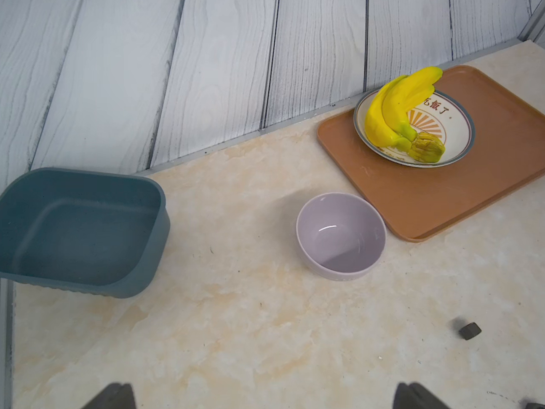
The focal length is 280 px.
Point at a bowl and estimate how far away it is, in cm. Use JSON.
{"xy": [338, 233], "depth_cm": 39.8}
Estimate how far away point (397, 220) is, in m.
0.425
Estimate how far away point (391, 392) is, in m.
0.324
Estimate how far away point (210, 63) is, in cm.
42.6
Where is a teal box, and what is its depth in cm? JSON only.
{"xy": [147, 265], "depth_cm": 37.0}
